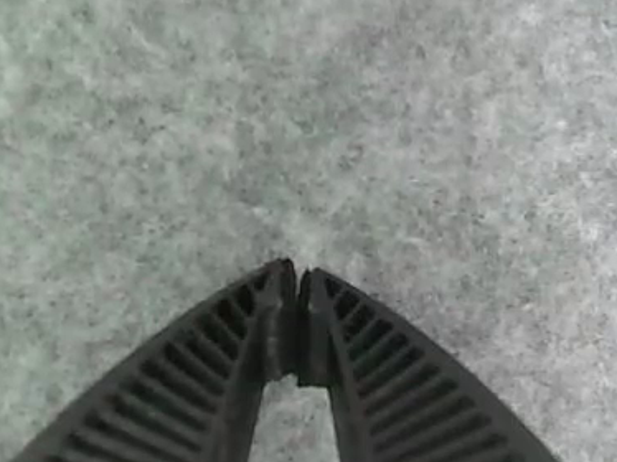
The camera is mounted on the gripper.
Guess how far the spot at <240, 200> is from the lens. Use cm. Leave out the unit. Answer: 13.4
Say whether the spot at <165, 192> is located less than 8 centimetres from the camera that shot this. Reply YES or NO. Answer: NO
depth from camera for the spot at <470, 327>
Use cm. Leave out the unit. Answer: 13.8
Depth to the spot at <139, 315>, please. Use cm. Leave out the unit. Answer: 13.3
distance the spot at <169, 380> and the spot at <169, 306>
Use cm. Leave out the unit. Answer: 3.2
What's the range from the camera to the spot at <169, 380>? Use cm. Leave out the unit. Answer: 10.2
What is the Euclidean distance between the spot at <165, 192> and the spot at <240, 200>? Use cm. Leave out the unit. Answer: 1.3
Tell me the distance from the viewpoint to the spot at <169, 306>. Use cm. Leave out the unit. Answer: 13.3
